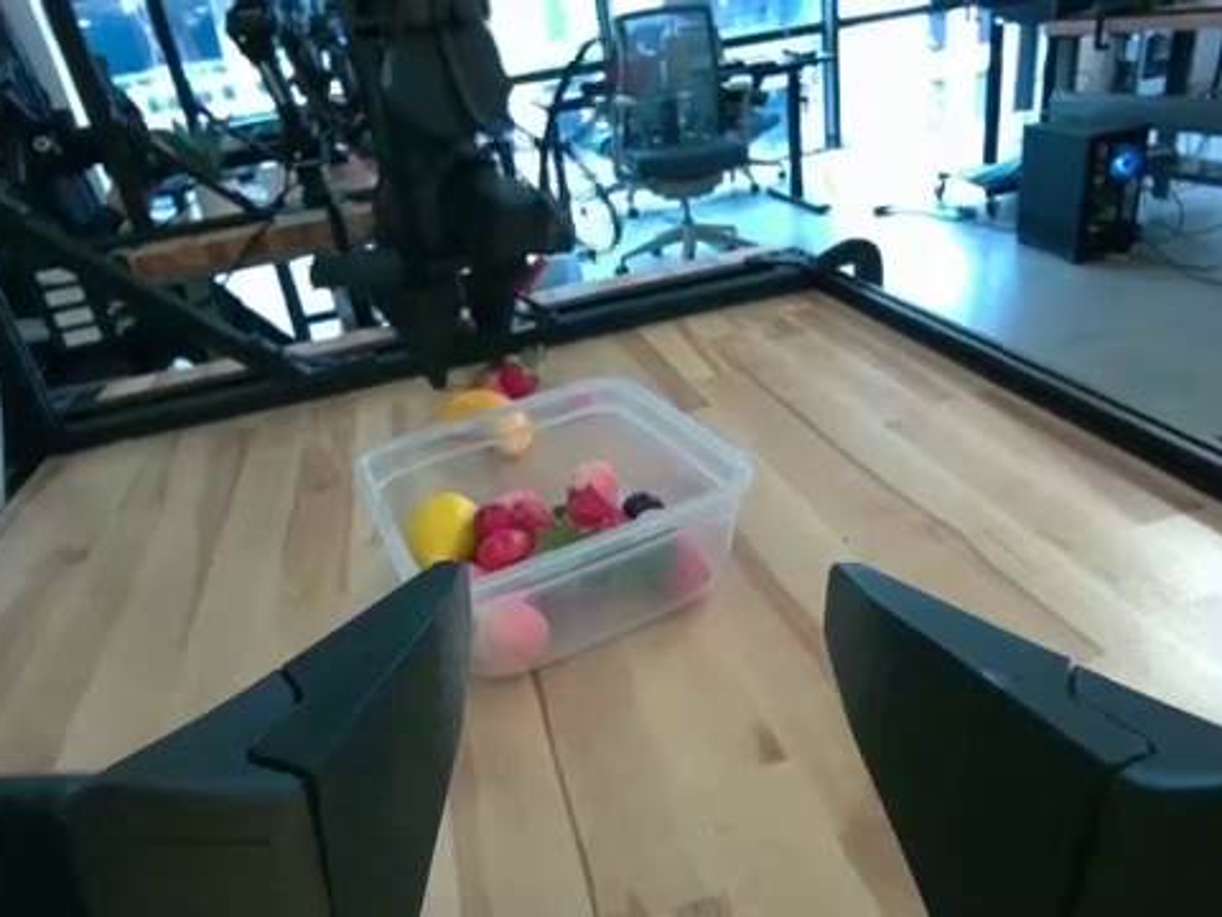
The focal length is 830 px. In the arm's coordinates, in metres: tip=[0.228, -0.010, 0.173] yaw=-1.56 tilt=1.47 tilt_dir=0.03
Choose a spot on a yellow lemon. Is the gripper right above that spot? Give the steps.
Yellow lemon: pixel (439, 523)
Going straight down, the gripper lands: below the image
Error right in the image: about -0.115 m
Error up in the image: about 0.280 m
Image right, in the arm's axes = (cos(yaw), sin(yaw)) = (cos(-1.56), sin(-1.56)) = (0.011, -1.000)
Image up, in the arm's axes = (-sin(yaw), cos(yaw)) = (1.000, 0.011)
Move = error right * image right + error up * image up = -0.115 * (0.011, -1.000) + 0.280 * (1.000, 0.011) = (0.279, 0.118) m
Goal = tip + move = (0.228, -0.010) + (0.279, 0.118) = (0.507, 0.108) m
Length of the move = sqrt(0.279^2 + 0.118^2) = 0.303 m
Lined up (within 0.02 m)? 0.303 >= 0.02, so no
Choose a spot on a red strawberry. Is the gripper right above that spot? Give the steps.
Red strawberry: pixel (591, 510)
Going straight down, the gripper lands: below the image
Error right in the image: about -0.034 m
Error up in the image: about 0.268 m
Image right, in the arm's axes = (cos(yaw), sin(yaw)) = (cos(-1.56), sin(-1.56)) = (0.011, -1.000)
Image up, in the arm's axes = (-sin(yaw), cos(yaw)) = (1.000, 0.011)
Move = error right * image right + error up * image up = -0.034 * (0.011, -1.000) + 0.268 * (1.000, 0.011) = (0.268, 0.037) m
Goal = tip + move = (0.228, -0.010) + (0.268, 0.037) = (0.496, 0.027) m
Length of the move = sqrt(0.268^2 + 0.037^2) = 0.271 m
Lined up (within 0.02 m)? 0.271 >= 0.02, so no
